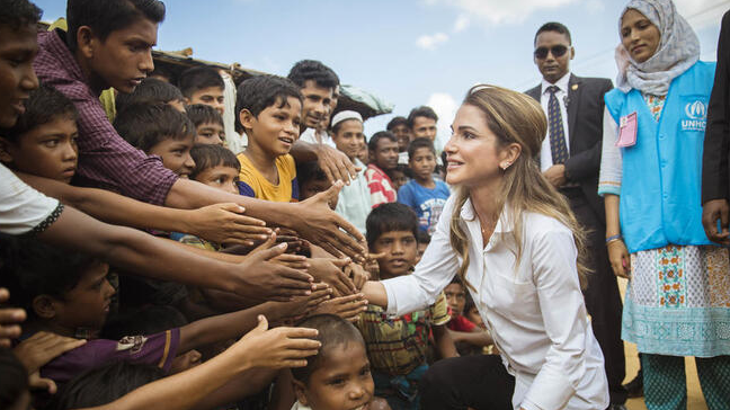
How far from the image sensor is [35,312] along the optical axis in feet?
6.35

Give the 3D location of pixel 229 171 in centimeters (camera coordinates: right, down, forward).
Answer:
(-85, -21, 290)

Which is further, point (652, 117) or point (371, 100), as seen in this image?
point (371, 100)

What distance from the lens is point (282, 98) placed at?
3202 mm

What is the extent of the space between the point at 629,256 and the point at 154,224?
3.16 m

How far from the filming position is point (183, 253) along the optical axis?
1896 millimetres

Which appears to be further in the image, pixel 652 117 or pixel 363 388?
pixel 652 117

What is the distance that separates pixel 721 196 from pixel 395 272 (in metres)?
2.20

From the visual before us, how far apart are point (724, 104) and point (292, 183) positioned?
292 centimetres

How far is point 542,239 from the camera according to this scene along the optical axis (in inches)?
84.1

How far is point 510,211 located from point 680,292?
1563 millimetres

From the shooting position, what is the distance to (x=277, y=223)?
2.26 metres

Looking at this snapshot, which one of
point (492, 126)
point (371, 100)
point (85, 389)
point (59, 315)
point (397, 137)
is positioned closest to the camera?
point (85, 389)

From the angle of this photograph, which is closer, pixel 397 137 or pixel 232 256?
pixel 232 256

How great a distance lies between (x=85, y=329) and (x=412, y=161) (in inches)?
163

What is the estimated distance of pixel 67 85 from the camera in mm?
2173

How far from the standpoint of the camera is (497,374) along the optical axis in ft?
8.20

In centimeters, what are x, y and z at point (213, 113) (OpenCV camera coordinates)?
(-119, -73, 364)

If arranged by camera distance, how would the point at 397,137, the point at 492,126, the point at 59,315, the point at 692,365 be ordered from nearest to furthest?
the point at 59,315, the point at 492,126, the point at 692,365, the point at 397,137

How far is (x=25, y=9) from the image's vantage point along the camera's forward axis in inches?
64.1

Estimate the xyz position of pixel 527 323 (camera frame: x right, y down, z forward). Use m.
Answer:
(0.82, 0.60, 2.27)

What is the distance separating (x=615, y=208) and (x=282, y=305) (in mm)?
2624

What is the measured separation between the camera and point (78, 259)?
1937mm
